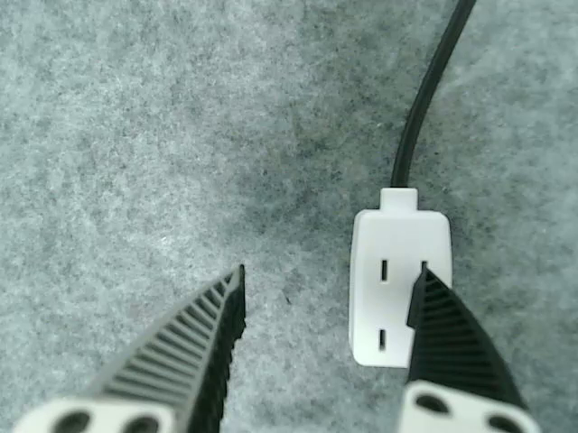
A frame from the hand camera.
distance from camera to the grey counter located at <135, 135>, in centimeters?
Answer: 15.1 cm
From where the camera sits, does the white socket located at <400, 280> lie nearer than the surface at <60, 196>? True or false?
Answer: true
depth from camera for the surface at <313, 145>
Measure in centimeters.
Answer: 14.2 cm
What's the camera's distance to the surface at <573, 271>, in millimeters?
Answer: 135 mm
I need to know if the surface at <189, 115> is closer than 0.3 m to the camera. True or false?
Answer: true
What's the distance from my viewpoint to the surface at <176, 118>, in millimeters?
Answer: 148 mm
